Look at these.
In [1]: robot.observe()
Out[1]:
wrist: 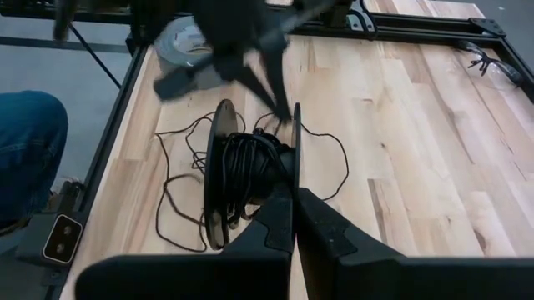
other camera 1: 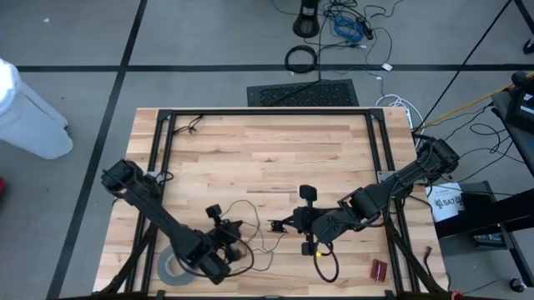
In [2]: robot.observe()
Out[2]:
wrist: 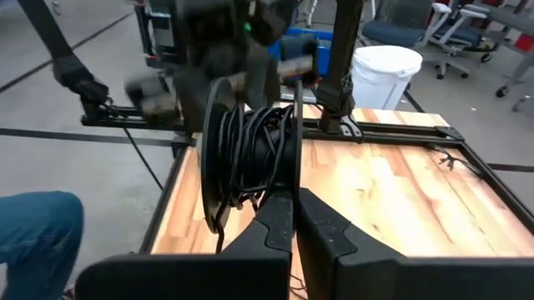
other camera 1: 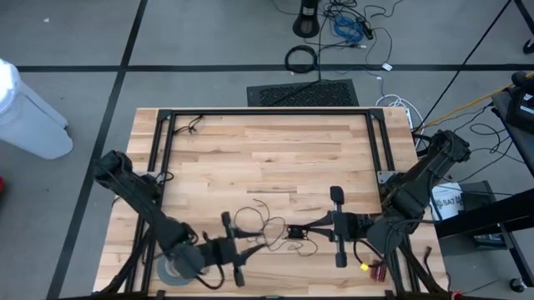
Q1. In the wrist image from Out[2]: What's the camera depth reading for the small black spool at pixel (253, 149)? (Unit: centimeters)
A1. The camera is separated from the small black spool at pixel (253, 149) by 12.1 cm.

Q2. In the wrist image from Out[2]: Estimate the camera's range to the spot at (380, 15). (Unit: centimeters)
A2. Looking through the camera, the spot at (380, 15) is about 276.2 cm away.

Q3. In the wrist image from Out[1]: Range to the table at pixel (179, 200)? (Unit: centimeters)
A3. The z-distance from the camera to the table at pixel (179, 200) is 34.6 cm.

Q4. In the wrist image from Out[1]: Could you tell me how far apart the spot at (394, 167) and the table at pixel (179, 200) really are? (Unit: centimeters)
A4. The straight-line distance between the spot at (394, 167) and the table at pixel (179, 200) is 30.9 cm.

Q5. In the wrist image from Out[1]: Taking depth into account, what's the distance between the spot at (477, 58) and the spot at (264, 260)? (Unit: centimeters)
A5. A straight line from the spot at (477, 58) to the spot at (264, 260) would be 72.0 cm long.

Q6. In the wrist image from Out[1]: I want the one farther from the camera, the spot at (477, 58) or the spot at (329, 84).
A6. For the spot at (477, 58) versus the spot at (329, 84), the deeper object is the spot at (477, 58).

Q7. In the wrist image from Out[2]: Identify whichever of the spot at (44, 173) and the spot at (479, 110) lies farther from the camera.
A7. Of the two, the spot at (44, 173) and the spot at (479, 110), the farther is the spot at (479, 110).

